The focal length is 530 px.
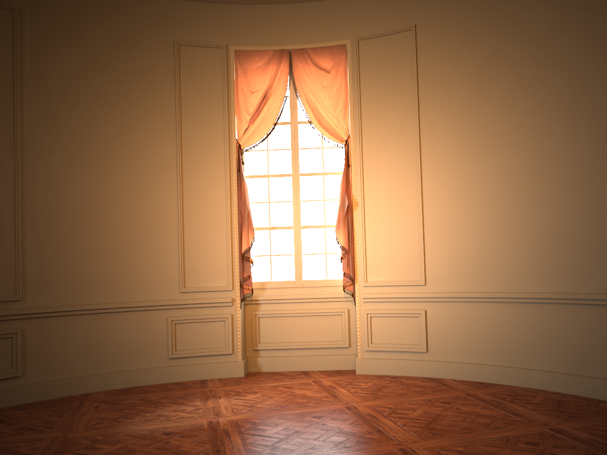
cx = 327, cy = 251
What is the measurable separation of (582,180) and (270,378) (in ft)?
12.0

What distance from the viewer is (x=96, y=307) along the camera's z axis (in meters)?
5.36

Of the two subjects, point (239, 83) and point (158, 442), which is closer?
point (158, 442)

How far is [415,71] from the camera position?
18.6 feet

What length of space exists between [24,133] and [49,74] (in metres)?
0.66

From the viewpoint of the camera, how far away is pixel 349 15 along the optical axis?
19.6ft

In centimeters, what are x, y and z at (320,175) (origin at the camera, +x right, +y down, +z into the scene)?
(-9, -90, 620)

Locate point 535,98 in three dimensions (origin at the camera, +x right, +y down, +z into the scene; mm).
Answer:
(1936, -1433, 4897)

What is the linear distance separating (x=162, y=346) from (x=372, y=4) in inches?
175

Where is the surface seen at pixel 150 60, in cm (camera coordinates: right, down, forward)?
(-195, -210, 578)

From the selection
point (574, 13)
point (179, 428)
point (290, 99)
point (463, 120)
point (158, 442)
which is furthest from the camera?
point (290, 99)

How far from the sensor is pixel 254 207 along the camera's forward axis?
20.4ft

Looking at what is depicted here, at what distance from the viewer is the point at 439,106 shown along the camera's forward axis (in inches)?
218

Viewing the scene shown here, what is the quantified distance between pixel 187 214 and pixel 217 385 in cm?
189

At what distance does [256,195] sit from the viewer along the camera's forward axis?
622 centimetres

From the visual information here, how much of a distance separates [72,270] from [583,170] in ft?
16.1

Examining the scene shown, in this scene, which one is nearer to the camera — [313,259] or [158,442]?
[158,442]

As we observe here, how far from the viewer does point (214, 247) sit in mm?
5907

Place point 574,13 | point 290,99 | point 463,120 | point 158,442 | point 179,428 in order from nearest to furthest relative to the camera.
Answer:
point 158,442
point 179,428
point 574,13
point 463,120
point 290,99

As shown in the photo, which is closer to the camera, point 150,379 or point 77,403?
point 77,403

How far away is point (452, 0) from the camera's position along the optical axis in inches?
216

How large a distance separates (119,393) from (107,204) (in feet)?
6.39

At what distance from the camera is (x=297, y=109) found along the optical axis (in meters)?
6.22
